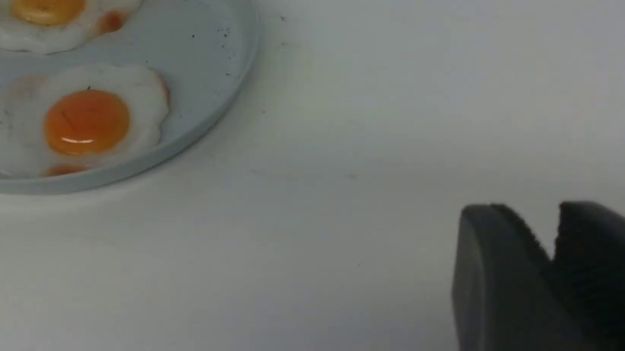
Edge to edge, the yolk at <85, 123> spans 1.4 inches.
